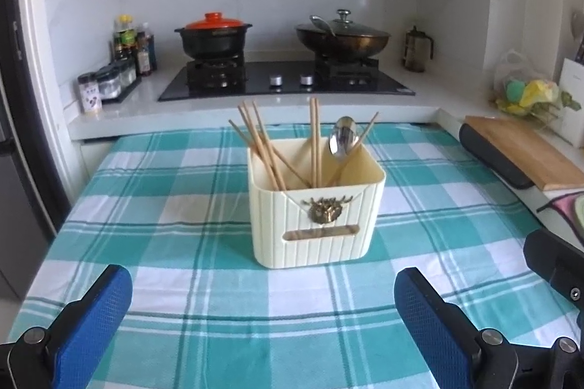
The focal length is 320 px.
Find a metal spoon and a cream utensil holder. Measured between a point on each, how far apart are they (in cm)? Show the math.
Metal spoon: pixel (344, 138), depth ≈ 42.7 cm
Cream utensil holder: pixel (327, 225), depth ≈ 36.6 cm
Offset in the image plane ≈ 11.8 cm
Depth offset = 42.7 − 36.6 = 6.1 cm
Straight-line distance = √(offset in the image plane² + depth offset²) = √(11.8² + 6.1²) = 13.3 cm
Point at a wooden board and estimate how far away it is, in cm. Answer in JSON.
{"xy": [522, 147], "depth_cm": 51.8}
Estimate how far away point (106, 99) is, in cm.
82.6
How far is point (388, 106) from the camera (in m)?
0.761
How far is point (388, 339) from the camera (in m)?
0.300
